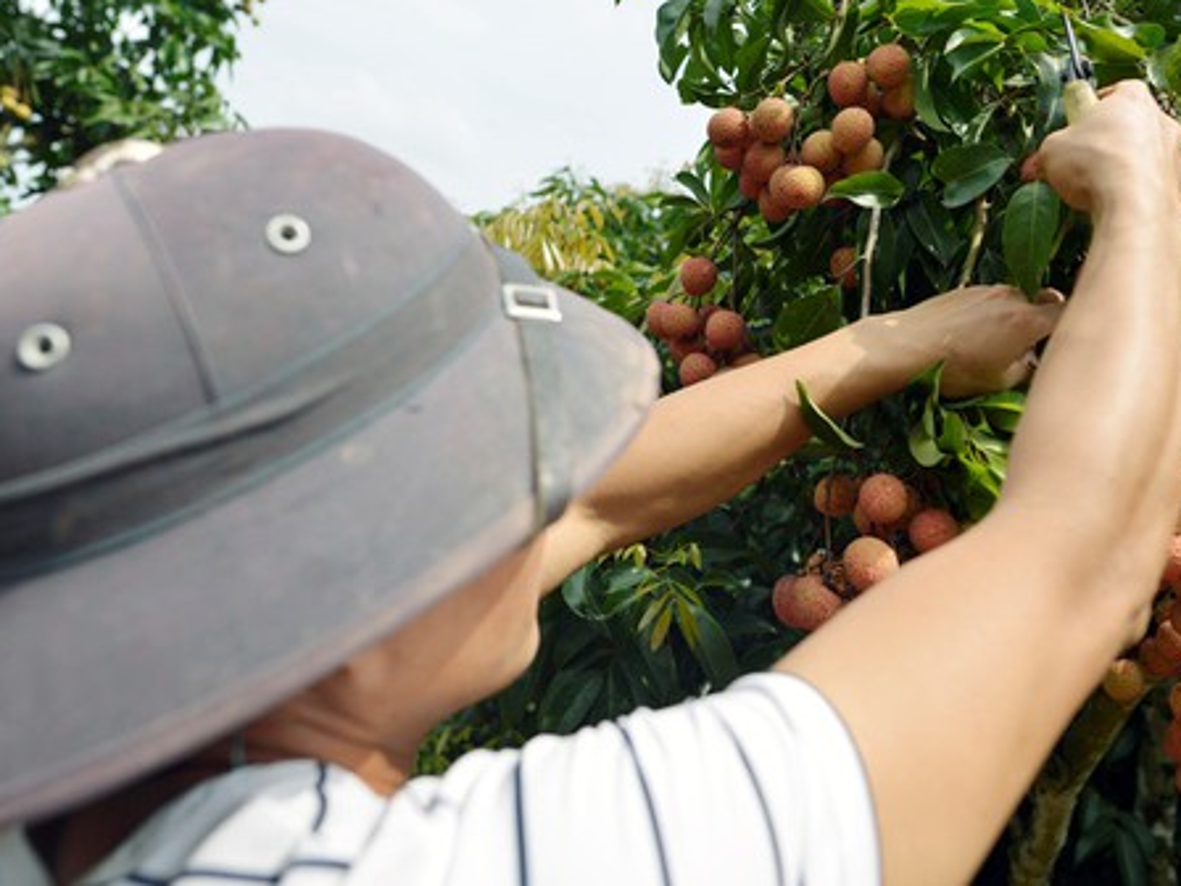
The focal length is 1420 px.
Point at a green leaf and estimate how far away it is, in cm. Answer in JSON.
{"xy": [1029, 233], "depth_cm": 72.9}
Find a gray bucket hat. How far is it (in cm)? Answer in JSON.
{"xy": [199, 465], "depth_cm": 46.8}
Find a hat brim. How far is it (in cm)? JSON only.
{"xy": [222, 591], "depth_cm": 45.7}
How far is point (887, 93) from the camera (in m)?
0.844
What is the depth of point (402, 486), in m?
0.479
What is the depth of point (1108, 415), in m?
0.545
